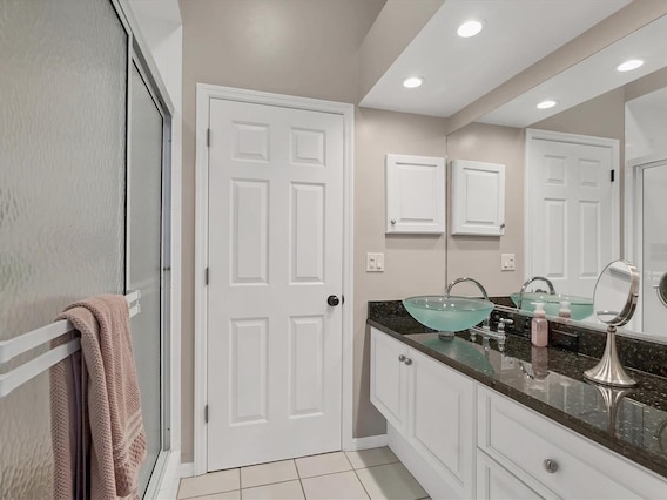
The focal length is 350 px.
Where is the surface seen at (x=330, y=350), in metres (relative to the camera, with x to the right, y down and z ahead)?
(-0.02, 0.62, 2.13)

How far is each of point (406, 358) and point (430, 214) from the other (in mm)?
991

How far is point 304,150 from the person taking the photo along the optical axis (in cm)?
208

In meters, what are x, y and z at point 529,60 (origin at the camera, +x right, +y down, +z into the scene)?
(0.93, -0.90, 1.65)

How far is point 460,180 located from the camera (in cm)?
221

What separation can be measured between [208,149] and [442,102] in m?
1.42

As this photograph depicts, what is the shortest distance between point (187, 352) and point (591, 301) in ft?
6.38

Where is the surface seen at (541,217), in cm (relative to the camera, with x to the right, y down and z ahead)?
(102, -16, 170)

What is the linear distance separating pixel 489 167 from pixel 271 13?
5.18 ft

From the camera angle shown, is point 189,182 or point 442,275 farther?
point 442,275

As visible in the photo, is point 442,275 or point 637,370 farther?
point 442,275

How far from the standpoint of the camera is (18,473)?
0.58 m

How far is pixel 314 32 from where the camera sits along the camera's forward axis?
2132 mm

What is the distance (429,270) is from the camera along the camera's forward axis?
2.29 meters

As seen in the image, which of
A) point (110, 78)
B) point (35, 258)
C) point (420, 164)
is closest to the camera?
point (35, 258)

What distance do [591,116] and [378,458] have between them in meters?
2.07

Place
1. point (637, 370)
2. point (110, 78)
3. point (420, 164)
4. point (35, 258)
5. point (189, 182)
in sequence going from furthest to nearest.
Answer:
point (420, 164) > point (189, 182) > point (637, 370) > point (110, 78) > point (35, 258)

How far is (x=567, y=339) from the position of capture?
4.84ft

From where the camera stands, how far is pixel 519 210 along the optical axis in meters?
1.84

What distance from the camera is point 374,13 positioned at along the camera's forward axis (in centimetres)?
226

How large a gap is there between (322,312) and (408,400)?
694 mm

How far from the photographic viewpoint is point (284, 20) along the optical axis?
6.83ft

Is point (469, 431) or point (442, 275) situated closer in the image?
point (469, 431)
